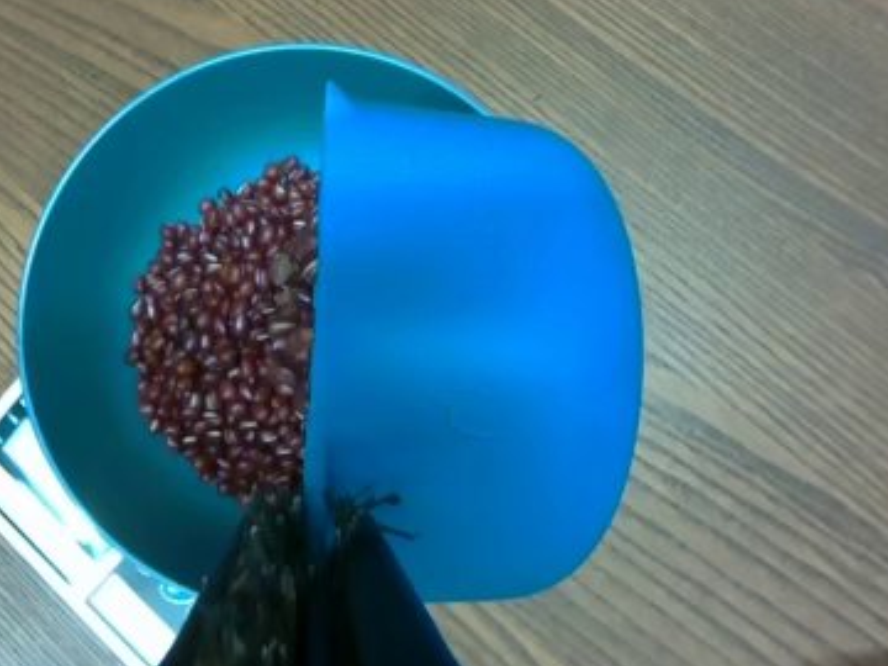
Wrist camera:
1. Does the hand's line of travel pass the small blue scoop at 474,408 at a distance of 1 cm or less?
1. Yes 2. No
2.
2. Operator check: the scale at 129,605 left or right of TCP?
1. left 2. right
1.
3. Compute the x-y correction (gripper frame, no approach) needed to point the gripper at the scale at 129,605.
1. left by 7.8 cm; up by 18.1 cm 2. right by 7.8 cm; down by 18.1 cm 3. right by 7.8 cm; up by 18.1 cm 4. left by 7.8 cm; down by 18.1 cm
4.
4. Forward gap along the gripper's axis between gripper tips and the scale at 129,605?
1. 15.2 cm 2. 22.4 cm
1.
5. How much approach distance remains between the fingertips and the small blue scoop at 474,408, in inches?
0.5 in
